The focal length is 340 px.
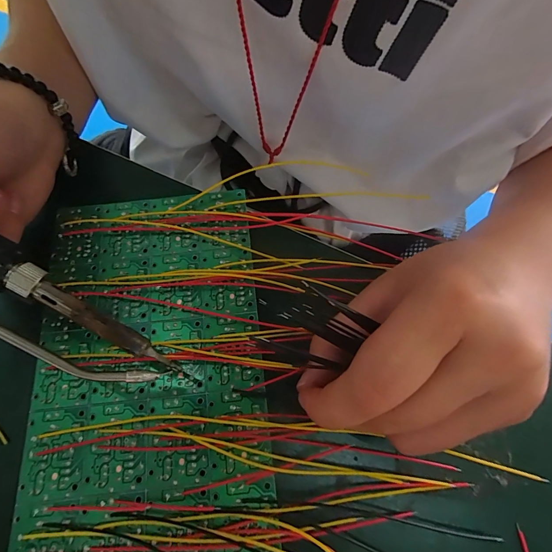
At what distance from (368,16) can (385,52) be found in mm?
18

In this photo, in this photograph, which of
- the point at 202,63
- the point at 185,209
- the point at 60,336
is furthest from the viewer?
the point at 202,63

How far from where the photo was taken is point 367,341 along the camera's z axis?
0.115m

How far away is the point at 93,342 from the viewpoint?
15.4 cm

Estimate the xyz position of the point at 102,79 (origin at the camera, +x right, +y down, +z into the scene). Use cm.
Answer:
(-11.3, -12.6, 22.2)

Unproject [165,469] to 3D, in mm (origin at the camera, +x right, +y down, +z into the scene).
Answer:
(-45, 79, 133)

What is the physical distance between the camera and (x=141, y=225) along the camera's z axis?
0.179m

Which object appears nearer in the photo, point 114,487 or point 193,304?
point 114,487

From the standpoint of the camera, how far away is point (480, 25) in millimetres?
154

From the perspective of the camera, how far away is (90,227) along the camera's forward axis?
0.179 m

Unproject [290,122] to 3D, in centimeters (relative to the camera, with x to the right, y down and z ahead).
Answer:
(0.8, -9.6, 22.2)

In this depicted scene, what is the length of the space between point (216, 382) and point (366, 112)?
17.2 cm

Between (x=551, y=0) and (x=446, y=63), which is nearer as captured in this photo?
(x=551, y=0)

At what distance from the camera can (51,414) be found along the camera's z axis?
14.0cm

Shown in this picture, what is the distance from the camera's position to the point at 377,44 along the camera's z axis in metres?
0.169

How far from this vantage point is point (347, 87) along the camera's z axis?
0.194 metres

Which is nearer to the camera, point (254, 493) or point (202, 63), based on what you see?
point (254, 493)

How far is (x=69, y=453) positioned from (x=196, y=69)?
0.709 feet

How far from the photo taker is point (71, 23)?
19.7 centimetres

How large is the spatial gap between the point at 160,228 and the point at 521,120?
0.655 feet

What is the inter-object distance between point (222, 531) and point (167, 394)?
5.7cm

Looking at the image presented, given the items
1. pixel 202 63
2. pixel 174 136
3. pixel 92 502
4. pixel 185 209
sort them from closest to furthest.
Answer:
pixel 92 502 < pixel 185 209 < pixel 202 63 < pixel 174 136

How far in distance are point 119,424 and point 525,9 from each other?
0.235 meters
